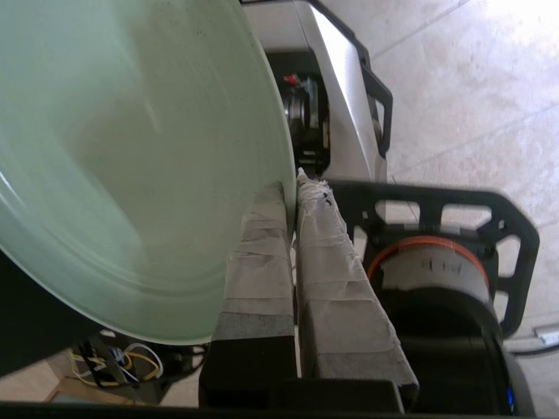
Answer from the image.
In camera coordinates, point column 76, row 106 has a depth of 18.4 cm.
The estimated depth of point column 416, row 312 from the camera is 24.4 cm.
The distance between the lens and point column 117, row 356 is 43.0 cm.
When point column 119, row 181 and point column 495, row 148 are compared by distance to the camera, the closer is point column 119, row 181.
